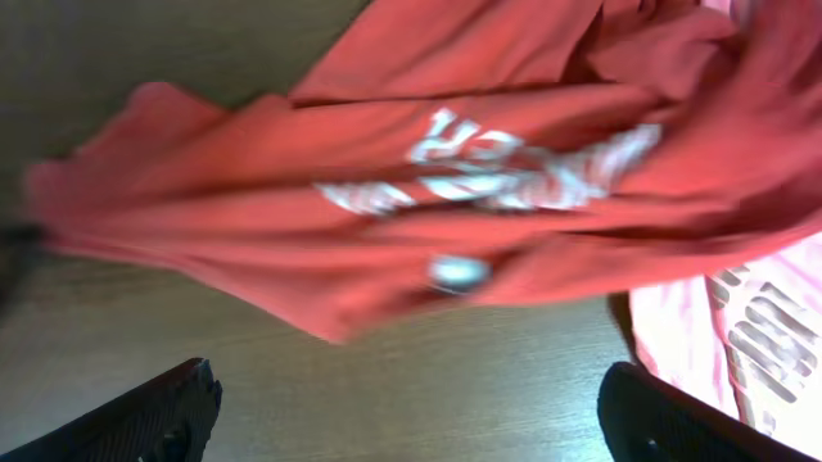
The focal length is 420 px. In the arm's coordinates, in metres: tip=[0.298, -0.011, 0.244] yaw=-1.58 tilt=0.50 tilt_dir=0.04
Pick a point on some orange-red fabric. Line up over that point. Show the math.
Orange-red fabric: pixel (189, 194)
Where the gripper would land: (416, 293)
Offset right in the image ≈ -0.193 m
Offset up in the image ≈ 0.082 m
Image right, in the arm's axes = (cos(yaw), sin(yaw)) = (cos(-1.58), sin(-1.58)) = (-0.009, -1.000)
Image up, in the arm's axes = (-sin(yaw), cos(yaw)) = (1.000, -0.009)
Move = offset right × image right + offset up × image up = -0.193 × (-0.009, -1.000) + 0.082 × (1.000, -0.009) = (0.084, 0.192) m
New position = tip + move = (0.298, -0.011) + (0.084, 0.192) = (0.382, 0.181) m
Length of the move = √(0.084² + 0.192²) = 0.210 m
Lined up already (within 0.02 m)? 0.210 ≥ 0.02, so no
